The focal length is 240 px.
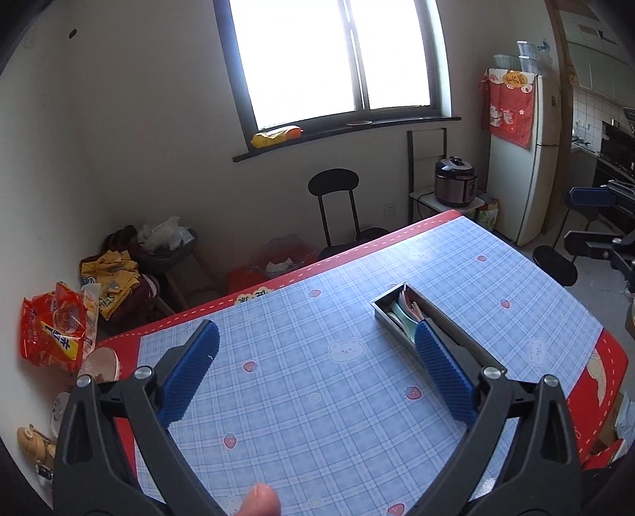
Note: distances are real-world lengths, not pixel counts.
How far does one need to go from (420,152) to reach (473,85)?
84.0 cm

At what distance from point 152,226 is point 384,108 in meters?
1.490

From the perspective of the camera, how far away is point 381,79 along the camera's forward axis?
122.9cm

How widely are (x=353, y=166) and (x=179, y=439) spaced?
1.416 meters

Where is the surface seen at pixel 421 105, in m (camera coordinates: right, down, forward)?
(0.748, -1.077, 1.411)

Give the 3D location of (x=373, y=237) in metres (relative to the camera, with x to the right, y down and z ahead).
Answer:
(0.346, -0.110, 1.495)

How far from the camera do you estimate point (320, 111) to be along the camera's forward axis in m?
1.228

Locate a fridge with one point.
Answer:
(528, 158)

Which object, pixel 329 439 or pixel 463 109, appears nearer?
pixel 329 439

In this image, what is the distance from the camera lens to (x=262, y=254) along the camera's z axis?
1320mm

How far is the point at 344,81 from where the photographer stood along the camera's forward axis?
3.826 feet

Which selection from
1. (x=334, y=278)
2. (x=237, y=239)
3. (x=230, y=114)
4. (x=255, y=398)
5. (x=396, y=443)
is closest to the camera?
(x=396, y=443)

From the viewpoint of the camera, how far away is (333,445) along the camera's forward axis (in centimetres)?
29.5

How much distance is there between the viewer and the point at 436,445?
0.255 metres

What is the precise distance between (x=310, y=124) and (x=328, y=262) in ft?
3.097

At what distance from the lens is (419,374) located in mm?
367

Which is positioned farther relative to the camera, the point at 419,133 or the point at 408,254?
the point at 419,133

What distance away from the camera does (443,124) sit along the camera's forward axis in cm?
138.1
